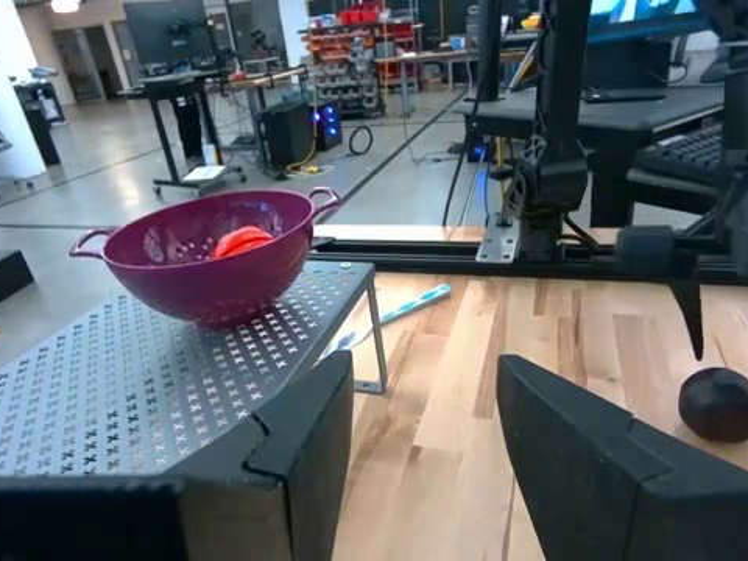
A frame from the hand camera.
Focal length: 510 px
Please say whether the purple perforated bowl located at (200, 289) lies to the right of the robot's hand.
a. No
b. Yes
a. No
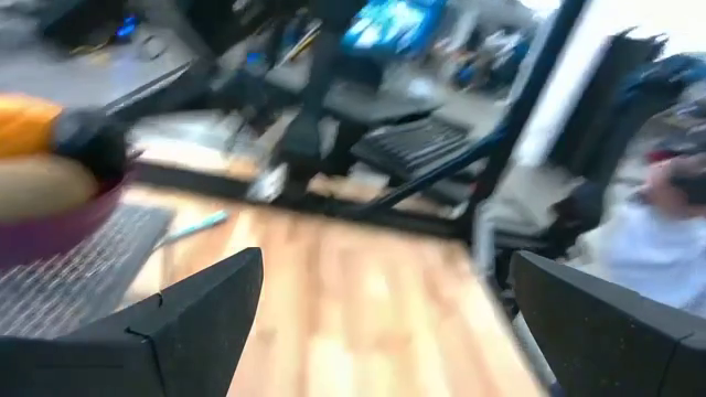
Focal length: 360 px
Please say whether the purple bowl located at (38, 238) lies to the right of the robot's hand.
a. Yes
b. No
b. No
